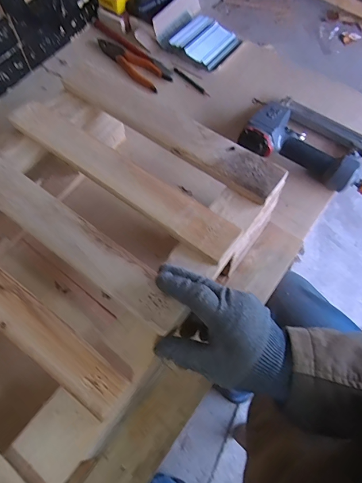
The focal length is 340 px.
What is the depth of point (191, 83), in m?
0.68
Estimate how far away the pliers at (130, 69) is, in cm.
69.7
